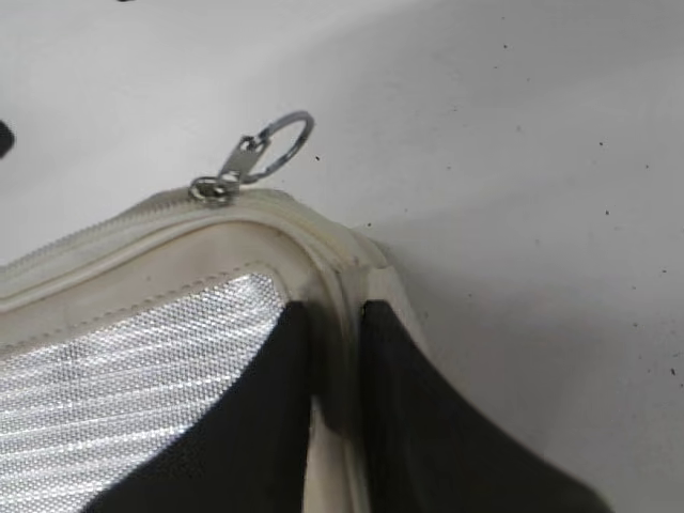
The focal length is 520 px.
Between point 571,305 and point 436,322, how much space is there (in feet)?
0.192

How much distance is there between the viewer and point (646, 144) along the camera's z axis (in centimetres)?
22.5

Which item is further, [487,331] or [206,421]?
[487,331]

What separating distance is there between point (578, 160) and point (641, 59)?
5.0 cm

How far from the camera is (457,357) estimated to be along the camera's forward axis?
242 millimetres

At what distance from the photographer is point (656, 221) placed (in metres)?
0.223

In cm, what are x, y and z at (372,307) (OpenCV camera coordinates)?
(0.6, 1.5, 11.5)

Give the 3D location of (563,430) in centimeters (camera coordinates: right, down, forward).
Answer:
(9.5, 8.4, 22.9)

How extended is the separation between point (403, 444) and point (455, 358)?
0.182 metres

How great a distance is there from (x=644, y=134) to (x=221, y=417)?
0.220 metres

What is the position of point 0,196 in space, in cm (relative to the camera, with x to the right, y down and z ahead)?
(-19.7, -2.3, 30.3)

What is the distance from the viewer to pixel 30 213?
0.297 m

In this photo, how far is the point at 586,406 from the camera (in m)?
0.227

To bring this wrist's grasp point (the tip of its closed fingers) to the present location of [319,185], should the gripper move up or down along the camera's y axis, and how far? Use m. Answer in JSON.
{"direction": "up", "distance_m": 0.051}

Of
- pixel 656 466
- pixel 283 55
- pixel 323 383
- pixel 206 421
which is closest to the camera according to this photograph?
pixel 206 421

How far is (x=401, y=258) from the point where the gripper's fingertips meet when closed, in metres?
0.132

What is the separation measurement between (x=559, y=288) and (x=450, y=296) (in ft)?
0.154

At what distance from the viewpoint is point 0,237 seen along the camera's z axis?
11.88 inches

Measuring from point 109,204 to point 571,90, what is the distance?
0.780 feet

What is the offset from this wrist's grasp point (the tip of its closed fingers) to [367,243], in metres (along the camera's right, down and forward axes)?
(0.012, -0.023, 0.130)

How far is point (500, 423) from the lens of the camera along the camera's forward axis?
0.237 m

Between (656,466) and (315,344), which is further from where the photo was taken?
(656,466)

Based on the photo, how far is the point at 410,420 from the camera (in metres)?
0.074

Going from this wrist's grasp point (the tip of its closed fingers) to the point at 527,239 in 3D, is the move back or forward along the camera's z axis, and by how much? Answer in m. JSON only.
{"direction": "forward", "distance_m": 0.114}

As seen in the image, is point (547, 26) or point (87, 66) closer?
point (547, 26)

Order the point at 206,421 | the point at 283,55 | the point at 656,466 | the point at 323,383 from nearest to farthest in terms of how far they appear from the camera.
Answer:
the point at 206,421 → the point at 323,383 → the point at 656,466 → the point at 283,55

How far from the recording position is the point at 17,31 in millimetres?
302
